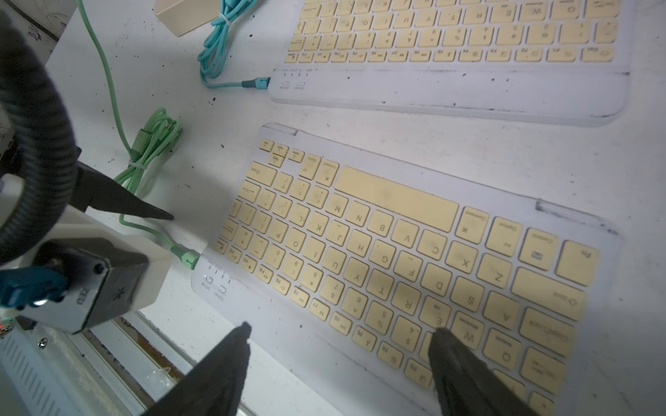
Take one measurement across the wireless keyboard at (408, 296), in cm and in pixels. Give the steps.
Real size ≈ 25.9 cm
Edges: (211, 240), (590, 349)
Size in pixels = √((590 - 211)² + (349 - 240)²) = 394 px
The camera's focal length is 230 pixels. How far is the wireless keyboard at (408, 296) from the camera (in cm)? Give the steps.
Distance from the camera = focal length · real size / size in pixels = 230 · 25.9 / 394 = 15.1 cm
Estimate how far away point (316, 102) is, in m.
0.206
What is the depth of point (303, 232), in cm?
18.1
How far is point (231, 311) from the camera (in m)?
0.188
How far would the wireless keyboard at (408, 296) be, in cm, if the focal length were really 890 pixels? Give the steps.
Distance from the camera = focal length · real size / size in pixels = 890 · 25.9 / 394 = 58.5 cm
